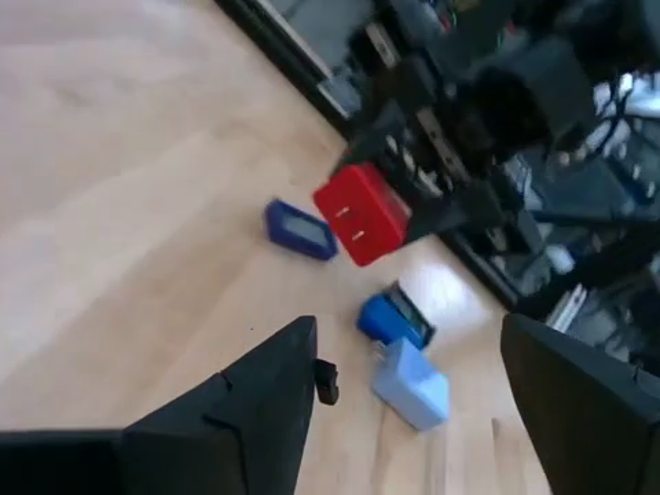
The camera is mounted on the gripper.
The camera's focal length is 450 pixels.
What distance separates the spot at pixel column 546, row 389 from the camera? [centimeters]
8.1 centimetres
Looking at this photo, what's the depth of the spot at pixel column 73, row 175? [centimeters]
25.2 centimetres
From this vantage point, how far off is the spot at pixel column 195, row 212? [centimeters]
30.2 centimetres
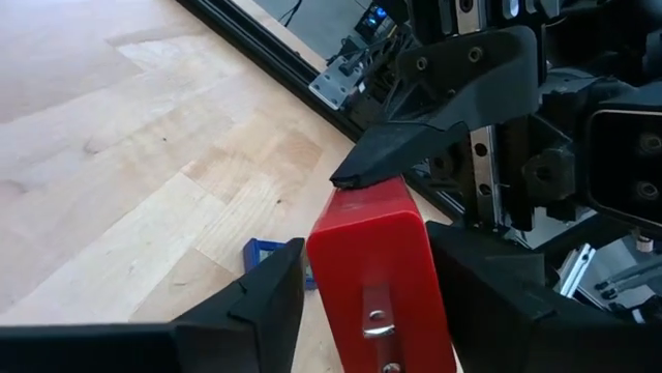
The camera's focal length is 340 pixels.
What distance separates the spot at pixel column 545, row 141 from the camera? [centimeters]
13.9 centimetres
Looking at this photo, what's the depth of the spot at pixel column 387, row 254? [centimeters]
7.6 centimetres
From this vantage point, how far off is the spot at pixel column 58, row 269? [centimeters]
18.2 centimetres
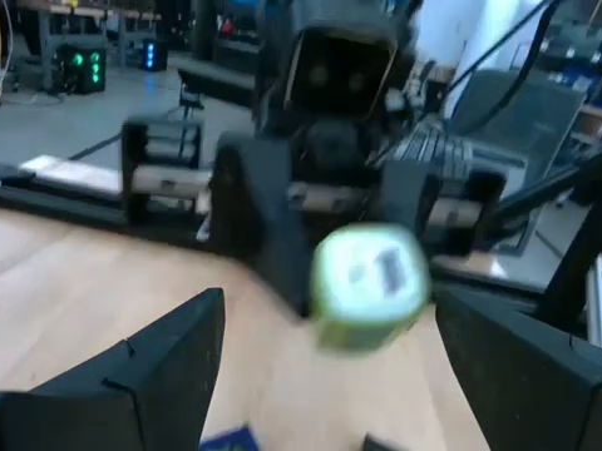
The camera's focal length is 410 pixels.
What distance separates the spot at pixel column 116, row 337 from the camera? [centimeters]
32.9 centimetres
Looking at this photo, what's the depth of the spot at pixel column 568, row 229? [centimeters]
327.2 centimetres
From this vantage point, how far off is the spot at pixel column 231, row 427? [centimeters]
28.0 centimetres
